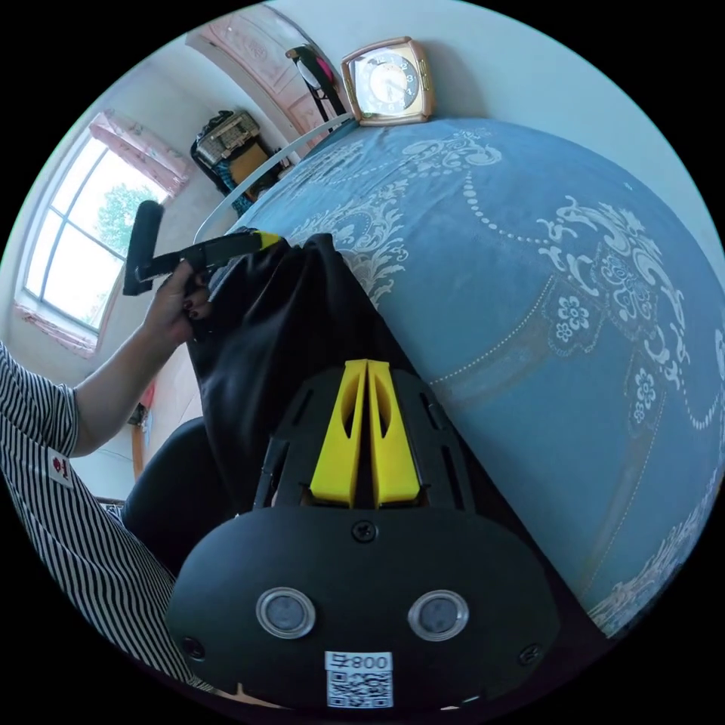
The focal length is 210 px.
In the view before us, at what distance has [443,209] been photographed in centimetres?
30.4

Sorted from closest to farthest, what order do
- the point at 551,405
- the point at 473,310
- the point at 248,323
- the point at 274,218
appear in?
the point at 551,405 → the point at 473,310 → the point at 248,323 → the point at 274,218

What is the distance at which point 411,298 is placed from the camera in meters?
0.28

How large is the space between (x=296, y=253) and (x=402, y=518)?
422 millimetres

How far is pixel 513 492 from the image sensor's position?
6.58 inches

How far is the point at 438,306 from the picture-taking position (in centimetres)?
26.0

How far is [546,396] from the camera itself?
0.589ft

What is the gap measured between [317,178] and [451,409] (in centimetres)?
83.9

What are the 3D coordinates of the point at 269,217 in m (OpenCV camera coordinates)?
(-0.334, -0.525, 0.590)

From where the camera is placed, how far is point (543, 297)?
205mm

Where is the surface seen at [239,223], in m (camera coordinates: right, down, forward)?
(-0.564, -0.643, 0.719)

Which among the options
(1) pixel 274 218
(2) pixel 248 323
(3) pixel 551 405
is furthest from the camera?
(1) pixel 274 218

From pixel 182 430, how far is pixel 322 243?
0.46m

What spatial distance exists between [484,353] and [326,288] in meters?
0.24

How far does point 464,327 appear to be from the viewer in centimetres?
23.9

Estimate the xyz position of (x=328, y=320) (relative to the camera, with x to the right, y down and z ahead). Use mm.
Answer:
(-53, -68, 293)

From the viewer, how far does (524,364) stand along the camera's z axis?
19.8cm

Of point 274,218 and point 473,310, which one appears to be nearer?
point 473,310

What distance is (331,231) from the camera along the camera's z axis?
0.40m

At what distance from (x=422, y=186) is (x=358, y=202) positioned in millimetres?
151

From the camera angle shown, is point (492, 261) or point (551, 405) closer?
point (551, 405)

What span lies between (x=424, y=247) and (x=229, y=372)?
1.352 feet

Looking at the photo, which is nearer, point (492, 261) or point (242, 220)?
point (492, 261)
